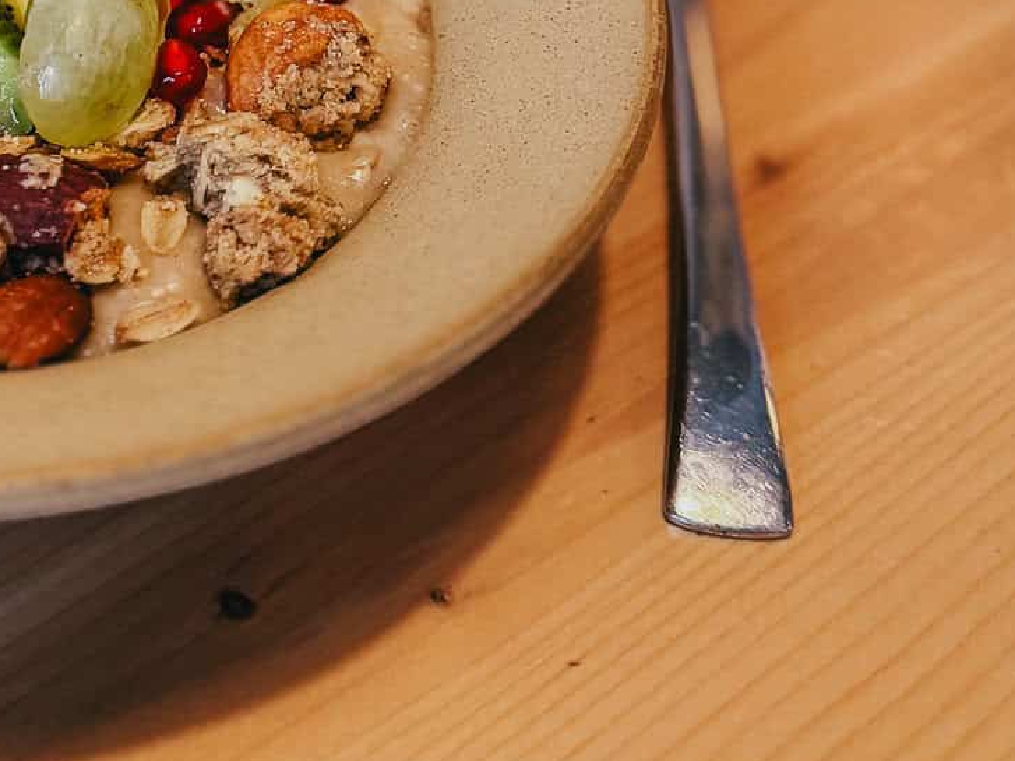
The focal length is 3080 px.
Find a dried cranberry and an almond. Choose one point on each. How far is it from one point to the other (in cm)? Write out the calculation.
Dried cranberry: pixel (34, 196), depth ≈ 40.6 cm
Almond: pixel (309, 70), depth ≈ 42.0 cm
Offset in the image plane ≈ 4.0 cm
Depth offset = 42.0 - 40.6 = 1.4 cm
Straight-line distance = sqrt(offset in the image plane^2 + depth offset^2) = sqrt(4.0^2 + 1.4^2) = 4.2 cm
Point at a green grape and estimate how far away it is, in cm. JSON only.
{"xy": [88, 45], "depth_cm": 41.7}
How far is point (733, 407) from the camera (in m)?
0.426
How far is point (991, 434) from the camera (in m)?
0.430
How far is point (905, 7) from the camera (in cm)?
50.9
